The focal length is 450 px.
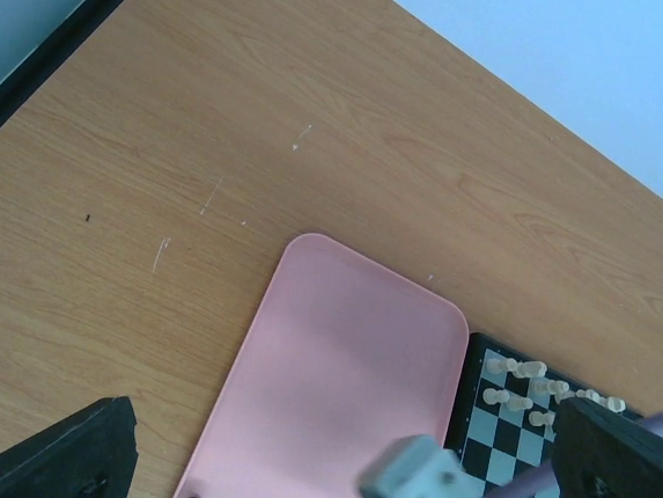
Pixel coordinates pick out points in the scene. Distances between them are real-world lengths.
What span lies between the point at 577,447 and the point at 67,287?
1.278 feet

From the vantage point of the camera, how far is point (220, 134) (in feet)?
1.52

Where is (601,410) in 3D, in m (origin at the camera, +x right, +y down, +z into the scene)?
(0.050, 0.030, 0.081)

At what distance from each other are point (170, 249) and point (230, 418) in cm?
15.8

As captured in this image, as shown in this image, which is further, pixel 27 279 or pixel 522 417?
pixel 522 417

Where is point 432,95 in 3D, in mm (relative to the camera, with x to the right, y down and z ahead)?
(131, -199, 591)

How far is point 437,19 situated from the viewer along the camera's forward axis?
2.012 ft

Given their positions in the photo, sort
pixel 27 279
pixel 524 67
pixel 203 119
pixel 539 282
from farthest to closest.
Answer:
pixel 524 67 → pixel 539 282 → pixel 203 119 → pixel 27 279

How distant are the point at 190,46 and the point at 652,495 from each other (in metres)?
0.53

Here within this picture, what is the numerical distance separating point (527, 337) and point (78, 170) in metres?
0.50

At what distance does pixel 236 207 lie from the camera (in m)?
0.45

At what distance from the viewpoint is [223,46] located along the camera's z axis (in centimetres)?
49.8

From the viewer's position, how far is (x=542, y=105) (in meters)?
0.66

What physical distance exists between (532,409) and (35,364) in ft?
1.56

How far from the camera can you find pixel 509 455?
455mm

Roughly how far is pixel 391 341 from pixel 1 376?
33.2 centimetres

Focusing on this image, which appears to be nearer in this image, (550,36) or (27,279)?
(27,279)

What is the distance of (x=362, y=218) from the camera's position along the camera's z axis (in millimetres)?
496

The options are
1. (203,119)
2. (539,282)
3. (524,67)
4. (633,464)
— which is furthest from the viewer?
(524,67)

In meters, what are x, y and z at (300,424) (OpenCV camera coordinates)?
(-0.028, 0.158, 0.403)

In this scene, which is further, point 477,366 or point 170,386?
point 477,366

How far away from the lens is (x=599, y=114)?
62.8 centimetres

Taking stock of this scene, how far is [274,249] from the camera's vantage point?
0.45 metres
